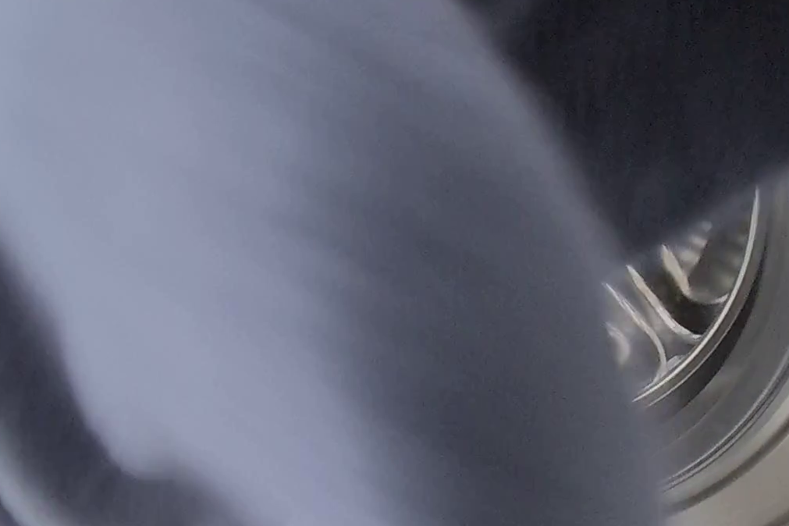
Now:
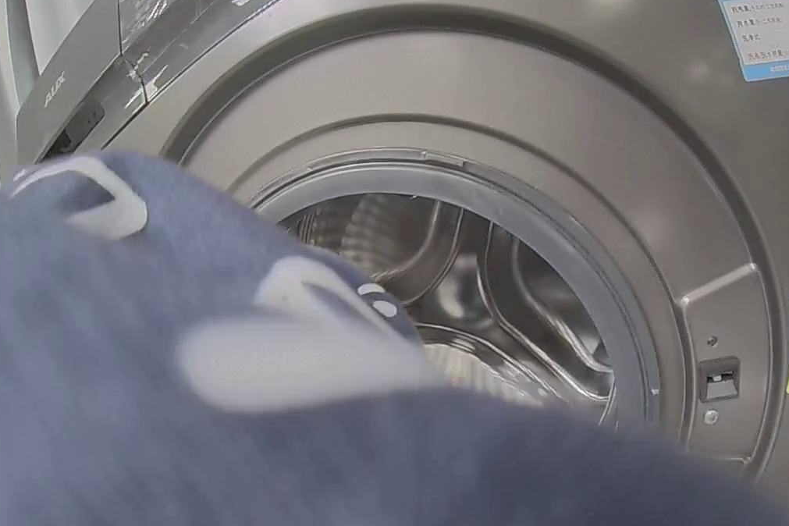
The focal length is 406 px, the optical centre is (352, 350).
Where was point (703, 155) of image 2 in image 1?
out of view
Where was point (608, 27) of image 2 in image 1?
out of view
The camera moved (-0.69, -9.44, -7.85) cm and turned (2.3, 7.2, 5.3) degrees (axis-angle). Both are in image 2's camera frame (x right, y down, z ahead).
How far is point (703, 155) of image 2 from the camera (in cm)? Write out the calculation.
Match in image 1: out of view, so can't triangulate
Depth by eye ≈ 12.8 cm
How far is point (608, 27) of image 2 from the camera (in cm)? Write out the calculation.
Match in image 1: out of view, so can't triangulate
Depth by eye ≈ 12.2 cm
